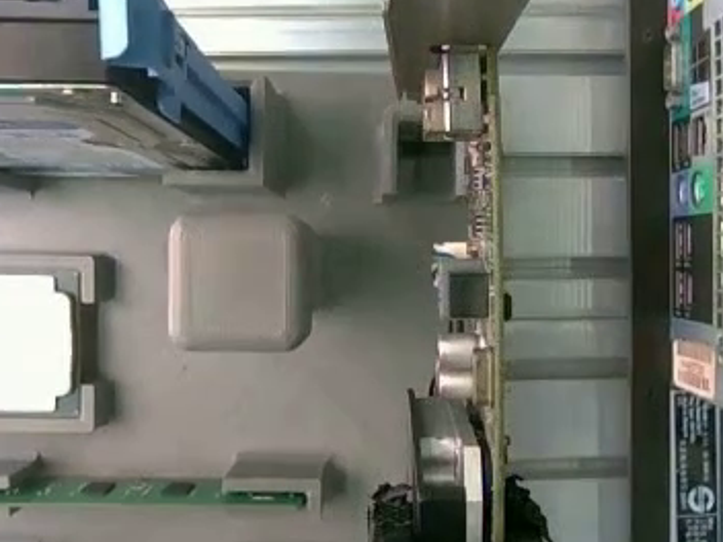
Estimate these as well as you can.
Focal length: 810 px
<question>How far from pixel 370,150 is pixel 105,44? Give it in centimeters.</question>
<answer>16.6 cm</answer>
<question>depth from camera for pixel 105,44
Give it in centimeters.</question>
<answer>15.2 cm</answer>
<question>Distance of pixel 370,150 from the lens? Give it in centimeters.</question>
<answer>31.1 cm</answer>
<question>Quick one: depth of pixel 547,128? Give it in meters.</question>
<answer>0.312 m</answer>
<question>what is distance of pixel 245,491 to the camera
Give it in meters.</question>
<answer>0.294 m</answer>
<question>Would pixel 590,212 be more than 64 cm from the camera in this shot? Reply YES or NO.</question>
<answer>NO</answer>
